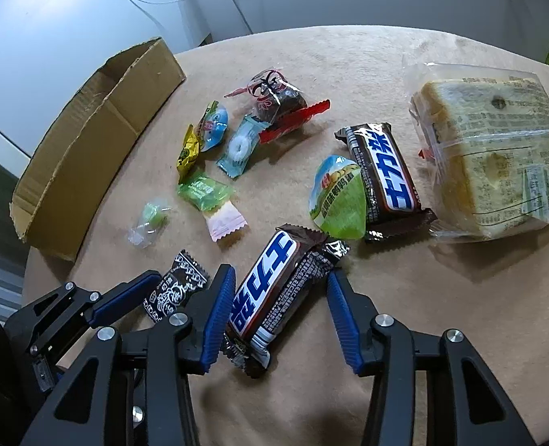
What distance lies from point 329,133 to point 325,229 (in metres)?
0.07

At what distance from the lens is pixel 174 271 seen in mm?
142

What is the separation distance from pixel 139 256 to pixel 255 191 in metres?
0.10

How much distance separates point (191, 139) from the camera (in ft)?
0.58

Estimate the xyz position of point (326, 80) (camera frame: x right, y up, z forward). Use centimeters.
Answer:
(4.4, 12.0, 18.4)

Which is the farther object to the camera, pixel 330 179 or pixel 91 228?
pixel 91 228

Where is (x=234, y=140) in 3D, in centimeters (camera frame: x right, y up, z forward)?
(-2.9, 5.9, 16.9)

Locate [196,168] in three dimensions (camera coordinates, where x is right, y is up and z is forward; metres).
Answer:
(-0.060, 0.042, 0.181)

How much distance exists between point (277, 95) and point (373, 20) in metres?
0.60

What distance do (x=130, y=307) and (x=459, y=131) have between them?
0.21 metres

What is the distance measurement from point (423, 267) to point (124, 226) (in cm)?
21.3

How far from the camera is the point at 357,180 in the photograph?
0.376 ft

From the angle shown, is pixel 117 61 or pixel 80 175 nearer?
pixel 80 175

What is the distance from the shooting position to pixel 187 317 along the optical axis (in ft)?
0.26

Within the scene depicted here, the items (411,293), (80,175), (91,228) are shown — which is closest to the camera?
(411,293)

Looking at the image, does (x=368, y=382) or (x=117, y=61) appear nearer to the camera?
(x=368, y=382)

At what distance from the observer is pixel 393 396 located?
0.05 meters

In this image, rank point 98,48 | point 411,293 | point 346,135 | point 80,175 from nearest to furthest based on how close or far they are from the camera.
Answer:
point 411,293 → point 346,135 → point 80,175 → point 98,48

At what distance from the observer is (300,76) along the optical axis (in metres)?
0.19

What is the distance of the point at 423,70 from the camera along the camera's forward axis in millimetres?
89

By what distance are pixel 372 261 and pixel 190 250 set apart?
0.11m

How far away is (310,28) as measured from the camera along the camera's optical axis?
0.23 metres

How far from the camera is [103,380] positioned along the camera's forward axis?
0.05m
